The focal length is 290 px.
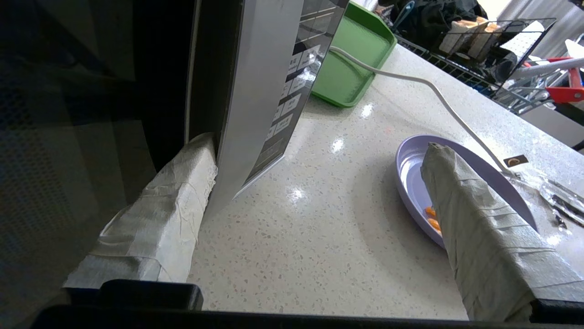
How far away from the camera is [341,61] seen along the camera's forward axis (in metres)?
0.51

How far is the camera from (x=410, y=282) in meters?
0.28

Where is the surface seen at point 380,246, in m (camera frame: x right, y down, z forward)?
(0.087, 0.080, 0.292)

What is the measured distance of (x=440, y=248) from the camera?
0.32 m

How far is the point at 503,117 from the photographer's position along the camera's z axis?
60.0cm

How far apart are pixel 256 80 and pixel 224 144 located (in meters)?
0.03

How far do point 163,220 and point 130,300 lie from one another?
0.02 meters

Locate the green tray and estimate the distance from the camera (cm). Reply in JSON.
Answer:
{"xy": [348, 78], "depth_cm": 48.2}

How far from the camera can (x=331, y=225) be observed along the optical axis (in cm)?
28.8

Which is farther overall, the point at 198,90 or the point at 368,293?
the point at 368,293

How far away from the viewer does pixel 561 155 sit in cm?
57.6

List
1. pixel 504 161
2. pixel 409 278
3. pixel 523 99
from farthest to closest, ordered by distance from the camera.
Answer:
pixel 523 99
pixel 504 161
pixel 409 278

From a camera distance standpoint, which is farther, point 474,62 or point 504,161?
point 474,62

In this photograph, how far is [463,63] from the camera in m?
0.97

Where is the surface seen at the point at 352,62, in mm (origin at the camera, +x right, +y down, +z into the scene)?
(106, -182, 524)

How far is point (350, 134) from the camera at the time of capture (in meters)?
0.39

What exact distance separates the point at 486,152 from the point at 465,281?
481 mm
